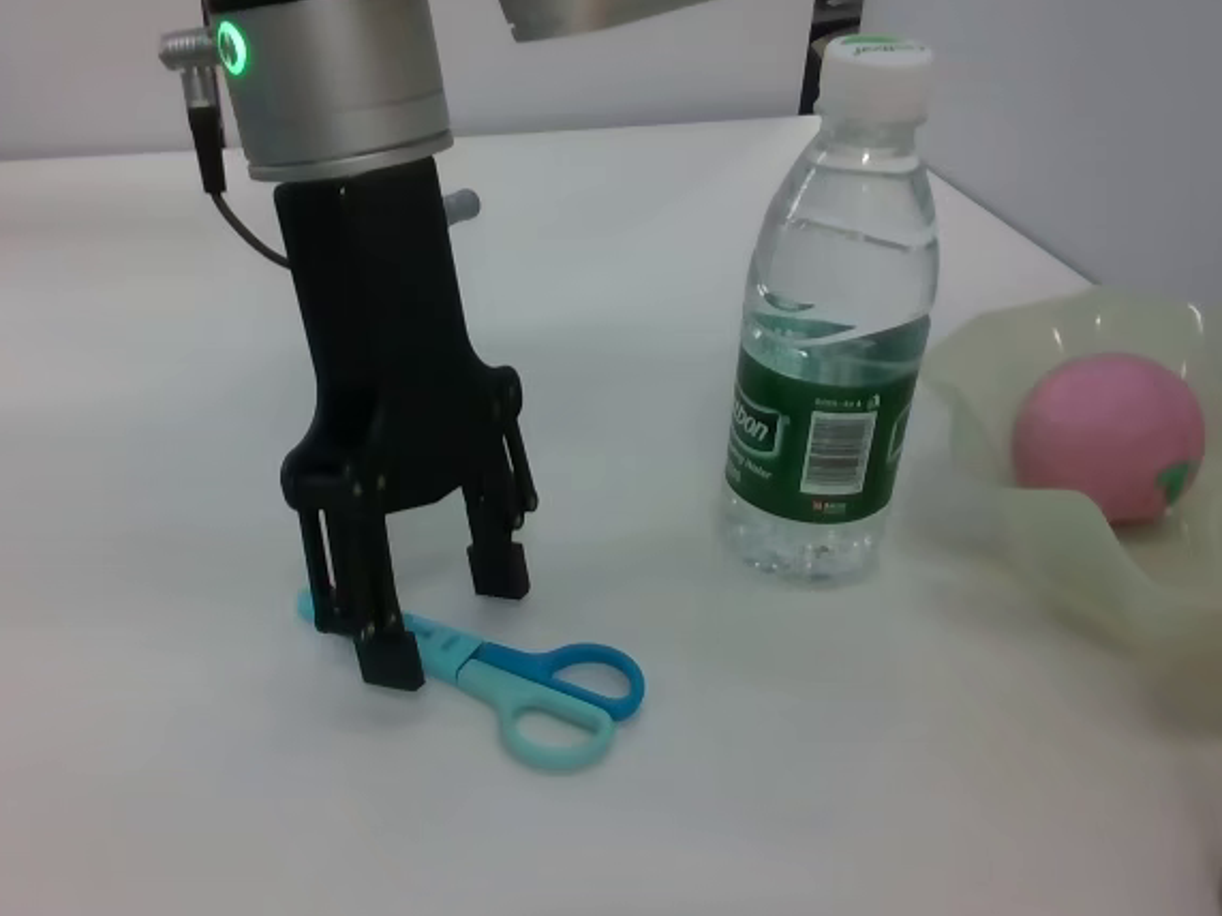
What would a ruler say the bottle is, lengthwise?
7.0 inches
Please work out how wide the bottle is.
2.2 inches
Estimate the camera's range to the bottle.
15.3 inches
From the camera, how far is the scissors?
15.7 inches
